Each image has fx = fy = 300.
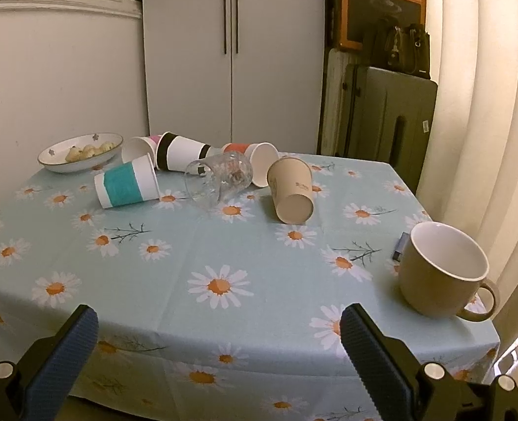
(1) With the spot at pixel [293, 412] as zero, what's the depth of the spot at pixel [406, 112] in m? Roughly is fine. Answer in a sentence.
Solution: The spot at pixel [406, 112] sits 0.79 m further back.
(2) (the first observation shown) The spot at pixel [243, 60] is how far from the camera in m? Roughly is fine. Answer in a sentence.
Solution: The camera is 1.50 m from the spot at pixel [243, 60].
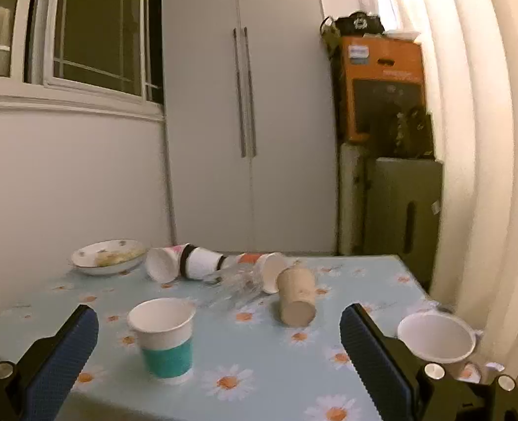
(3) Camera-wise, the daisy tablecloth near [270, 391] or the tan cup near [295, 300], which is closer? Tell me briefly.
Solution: the daisy tablecloth
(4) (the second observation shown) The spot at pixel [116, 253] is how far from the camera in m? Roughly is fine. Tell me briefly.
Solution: 0.66 m from the camera.
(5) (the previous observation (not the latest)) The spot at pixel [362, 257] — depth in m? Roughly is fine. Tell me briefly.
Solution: Maybe 0.36 m.
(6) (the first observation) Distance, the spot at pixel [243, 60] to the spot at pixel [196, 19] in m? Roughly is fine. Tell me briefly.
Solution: roughly 0.36 m
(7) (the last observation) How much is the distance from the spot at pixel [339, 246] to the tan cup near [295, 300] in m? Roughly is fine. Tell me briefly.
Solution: About 1.39 m apart.
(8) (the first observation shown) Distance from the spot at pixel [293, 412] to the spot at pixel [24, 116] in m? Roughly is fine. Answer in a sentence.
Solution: I get 1.06 m.
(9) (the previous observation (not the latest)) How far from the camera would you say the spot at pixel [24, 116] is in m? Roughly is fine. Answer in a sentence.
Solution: It's 0.72 m away.
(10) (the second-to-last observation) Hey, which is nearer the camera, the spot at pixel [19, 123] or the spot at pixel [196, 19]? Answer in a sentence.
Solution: The spot at pixel [19, 123] sits closer.
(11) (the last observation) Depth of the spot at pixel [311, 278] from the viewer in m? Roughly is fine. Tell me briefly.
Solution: Maybe 0.48 m.
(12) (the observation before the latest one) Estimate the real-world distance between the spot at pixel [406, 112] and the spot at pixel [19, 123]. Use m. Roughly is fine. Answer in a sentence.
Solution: I'd say 1.42 m.
